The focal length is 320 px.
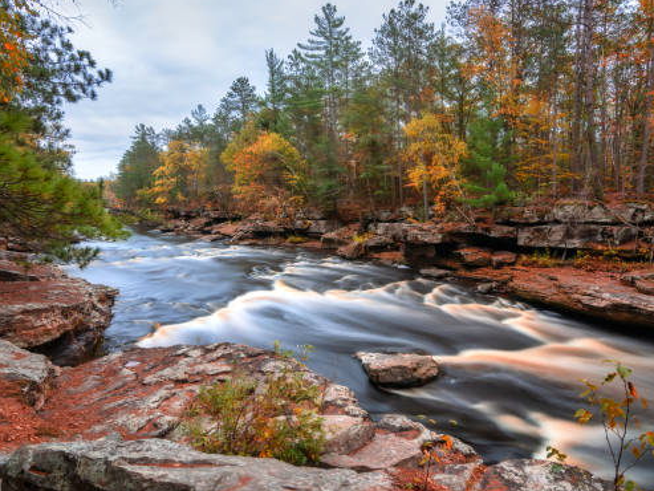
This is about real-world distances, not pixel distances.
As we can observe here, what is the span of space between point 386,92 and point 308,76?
27.1 feet

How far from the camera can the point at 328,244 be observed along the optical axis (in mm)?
23018

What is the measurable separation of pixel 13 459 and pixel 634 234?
15.2 meters

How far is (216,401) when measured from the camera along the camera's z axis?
373cm

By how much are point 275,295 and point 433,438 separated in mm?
8831

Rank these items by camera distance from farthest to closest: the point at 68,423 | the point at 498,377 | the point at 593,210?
1. the point at 593,210
2. the point at 498,377
3. the point at 68,423

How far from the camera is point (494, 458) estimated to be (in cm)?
417

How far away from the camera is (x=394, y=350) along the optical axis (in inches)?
289

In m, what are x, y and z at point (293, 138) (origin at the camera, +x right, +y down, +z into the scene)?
(-2.82, -9.29, 28.31)

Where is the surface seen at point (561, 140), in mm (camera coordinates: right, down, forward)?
(15268, -6856, 20355)

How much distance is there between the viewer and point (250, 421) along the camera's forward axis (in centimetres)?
316

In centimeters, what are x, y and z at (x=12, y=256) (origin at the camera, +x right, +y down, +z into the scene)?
(-1073, 38, 1156)

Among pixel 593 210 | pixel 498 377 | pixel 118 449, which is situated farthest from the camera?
pixel 593 210

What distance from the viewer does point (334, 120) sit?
28.3m

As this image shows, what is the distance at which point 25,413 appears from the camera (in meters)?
3.57

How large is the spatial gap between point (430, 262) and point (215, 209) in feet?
100

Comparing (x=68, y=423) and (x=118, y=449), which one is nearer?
(x=118, y=449)

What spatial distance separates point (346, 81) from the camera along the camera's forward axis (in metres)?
28.1

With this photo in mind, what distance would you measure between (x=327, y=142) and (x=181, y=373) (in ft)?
72.5

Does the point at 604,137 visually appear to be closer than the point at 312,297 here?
No

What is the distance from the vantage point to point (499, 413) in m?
5.19

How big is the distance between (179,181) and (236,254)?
103 feet
